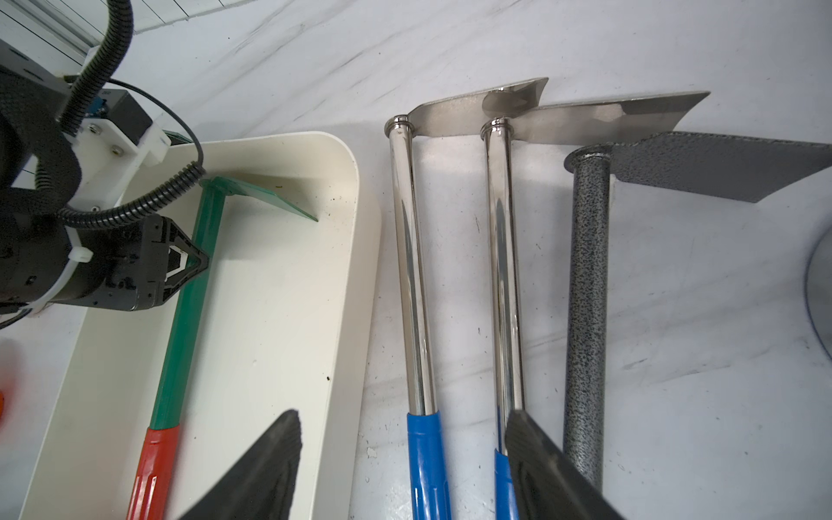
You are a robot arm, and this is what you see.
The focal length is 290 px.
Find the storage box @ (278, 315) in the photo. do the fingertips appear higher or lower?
Lower.
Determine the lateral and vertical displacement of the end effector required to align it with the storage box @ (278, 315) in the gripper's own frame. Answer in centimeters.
left 12.8, down 8.8
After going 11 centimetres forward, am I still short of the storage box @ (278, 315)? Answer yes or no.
Yes.
